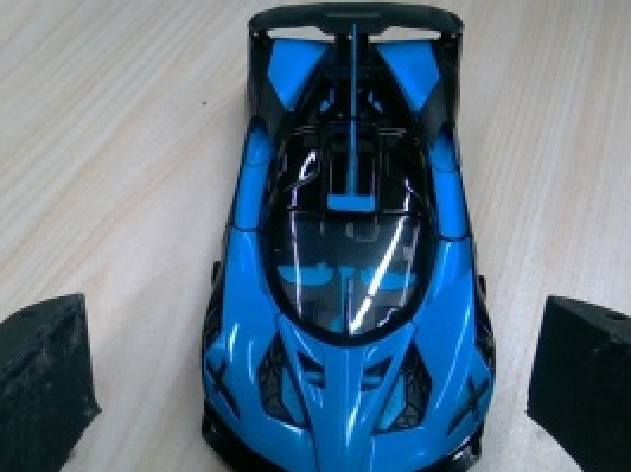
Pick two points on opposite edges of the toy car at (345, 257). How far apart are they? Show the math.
True size ≈ 6.3 cm
Edges: (221, 257), (473, 257)
Size in the image = 473 − 221 = 252 px
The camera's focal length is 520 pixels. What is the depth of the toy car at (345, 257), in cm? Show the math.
Distance = focal length × true size / size in the image = 520 × 6.3 / 252 = 13.0 cm
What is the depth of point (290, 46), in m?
0.162
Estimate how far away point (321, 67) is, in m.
0.157
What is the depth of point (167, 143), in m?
0.188
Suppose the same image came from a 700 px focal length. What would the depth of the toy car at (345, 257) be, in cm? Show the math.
Distance = focal length × true size / size in the image = 700 × 6.3 / 252 = 17.5 cm
